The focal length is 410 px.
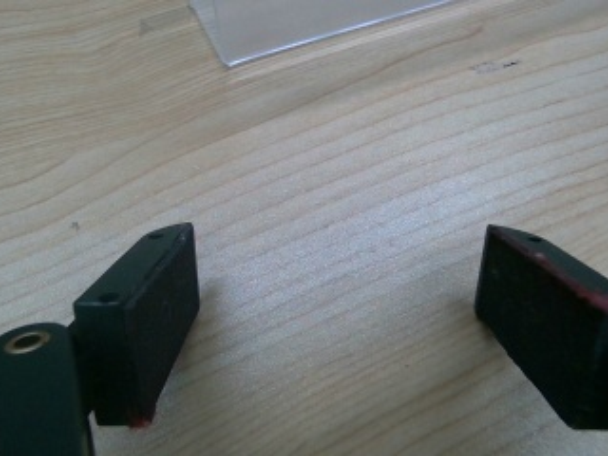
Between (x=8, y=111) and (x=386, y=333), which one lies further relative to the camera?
(x=8, y=111)

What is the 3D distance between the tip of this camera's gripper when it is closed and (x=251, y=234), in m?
0.02

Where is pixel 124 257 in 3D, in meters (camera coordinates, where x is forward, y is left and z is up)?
(0.073, 0.032, -0.005)

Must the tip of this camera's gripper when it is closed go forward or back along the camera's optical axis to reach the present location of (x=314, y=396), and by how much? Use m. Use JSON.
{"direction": "back", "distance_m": 0.019}

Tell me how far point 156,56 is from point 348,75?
7.0 centimetres

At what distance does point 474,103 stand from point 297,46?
0.07 meters

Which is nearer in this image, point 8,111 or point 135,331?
point 135,331

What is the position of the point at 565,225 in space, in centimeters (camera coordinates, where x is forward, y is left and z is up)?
(11.6, -7.4, 0.1)

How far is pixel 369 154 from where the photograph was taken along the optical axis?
0.419 feet

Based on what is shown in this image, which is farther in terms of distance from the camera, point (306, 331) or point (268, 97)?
point (268, 97)

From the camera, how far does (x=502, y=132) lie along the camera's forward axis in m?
0.13

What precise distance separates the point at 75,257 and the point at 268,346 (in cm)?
5.8

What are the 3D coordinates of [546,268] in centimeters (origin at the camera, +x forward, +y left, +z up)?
(7.1, -4.2, -0.7)

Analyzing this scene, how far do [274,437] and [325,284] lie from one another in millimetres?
38

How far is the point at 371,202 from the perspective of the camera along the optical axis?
11.9 cm

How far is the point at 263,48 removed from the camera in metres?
0.15

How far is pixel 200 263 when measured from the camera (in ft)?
0.36

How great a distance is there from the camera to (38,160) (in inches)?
4.93

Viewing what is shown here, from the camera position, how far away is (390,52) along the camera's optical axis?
0.15m

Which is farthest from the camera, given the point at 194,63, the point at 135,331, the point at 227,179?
the point at 194,63

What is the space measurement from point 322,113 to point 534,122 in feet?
0.23

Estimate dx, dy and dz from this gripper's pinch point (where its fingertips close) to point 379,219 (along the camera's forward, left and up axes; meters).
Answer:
(0.004, -0.013, 0.009)

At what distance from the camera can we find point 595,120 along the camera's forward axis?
136mm

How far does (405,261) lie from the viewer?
0.362ft

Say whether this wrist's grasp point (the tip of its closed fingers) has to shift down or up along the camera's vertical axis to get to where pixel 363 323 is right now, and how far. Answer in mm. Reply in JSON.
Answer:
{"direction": "down", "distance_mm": 18}

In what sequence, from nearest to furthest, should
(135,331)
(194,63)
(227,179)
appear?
(135,331)
(227,179)
(194,63)

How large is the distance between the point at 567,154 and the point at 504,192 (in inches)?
1.09
